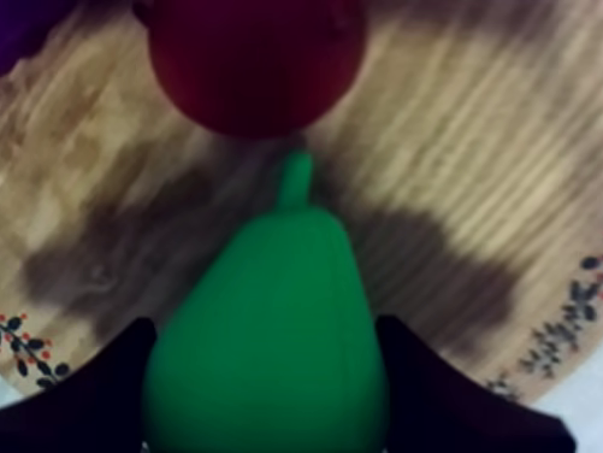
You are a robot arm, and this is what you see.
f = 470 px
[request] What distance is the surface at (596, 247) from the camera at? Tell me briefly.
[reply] 0.140m from the camera.
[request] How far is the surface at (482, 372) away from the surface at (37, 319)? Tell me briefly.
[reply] Estimated: 0.162m.
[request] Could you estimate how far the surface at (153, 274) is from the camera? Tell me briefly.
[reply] Its depth is about 0.145m.
